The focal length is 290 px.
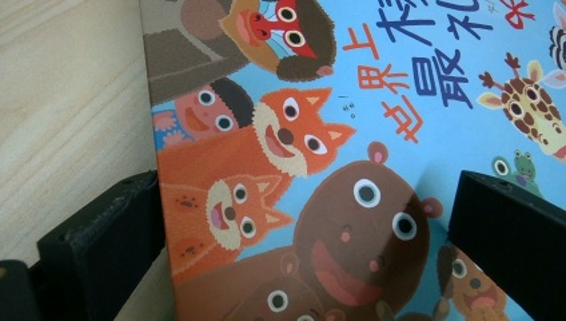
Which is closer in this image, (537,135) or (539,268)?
(539,268)

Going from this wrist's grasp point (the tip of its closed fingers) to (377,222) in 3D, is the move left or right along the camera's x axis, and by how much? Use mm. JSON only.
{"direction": "right", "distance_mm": 18}

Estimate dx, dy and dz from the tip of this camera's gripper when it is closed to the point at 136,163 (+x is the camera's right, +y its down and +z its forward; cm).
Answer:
(-6.7, -0.6, 0.0)

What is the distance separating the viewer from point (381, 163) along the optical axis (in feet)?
0.295

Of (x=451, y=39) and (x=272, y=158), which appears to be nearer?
(x=272, y=158)

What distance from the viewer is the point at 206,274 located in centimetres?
7.1

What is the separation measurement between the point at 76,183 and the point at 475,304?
0.460ft

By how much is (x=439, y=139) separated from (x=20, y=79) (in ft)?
0.517

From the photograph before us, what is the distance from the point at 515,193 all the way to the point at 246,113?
73 mm

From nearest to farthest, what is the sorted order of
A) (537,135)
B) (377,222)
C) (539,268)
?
(539,268) → (377,222) → (537,135)

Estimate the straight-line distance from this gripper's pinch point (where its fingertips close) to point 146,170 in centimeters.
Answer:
6.4

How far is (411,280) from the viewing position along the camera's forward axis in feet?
0.273

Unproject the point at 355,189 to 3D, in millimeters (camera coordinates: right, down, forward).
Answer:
(22, 8, 86)

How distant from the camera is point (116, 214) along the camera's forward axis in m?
0.061

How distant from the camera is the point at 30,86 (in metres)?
0.112

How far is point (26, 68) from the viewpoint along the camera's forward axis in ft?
0.372

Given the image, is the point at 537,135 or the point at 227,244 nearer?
the point at 227,244

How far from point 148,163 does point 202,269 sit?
61 mm

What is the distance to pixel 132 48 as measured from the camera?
0.126 metres

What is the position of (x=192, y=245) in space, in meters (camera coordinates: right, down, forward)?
(-0.022, 0.021, 0.072)

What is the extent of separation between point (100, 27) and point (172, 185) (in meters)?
0.097

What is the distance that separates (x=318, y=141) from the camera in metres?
0.087

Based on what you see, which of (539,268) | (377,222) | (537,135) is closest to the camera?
(539,268)

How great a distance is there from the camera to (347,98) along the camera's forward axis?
93mm

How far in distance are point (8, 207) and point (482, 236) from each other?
0.494 feet

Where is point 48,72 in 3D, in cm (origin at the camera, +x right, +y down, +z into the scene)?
(-9.4, -3.5, 11.5)

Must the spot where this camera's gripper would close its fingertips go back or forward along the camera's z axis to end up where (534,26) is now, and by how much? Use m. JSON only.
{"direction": "forward", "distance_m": 0.024}
